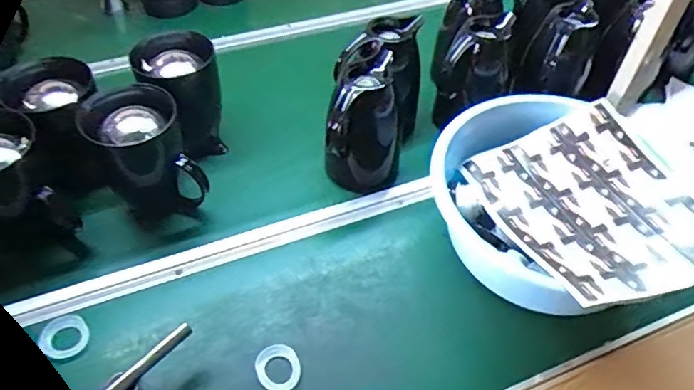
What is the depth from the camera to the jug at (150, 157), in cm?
82.3
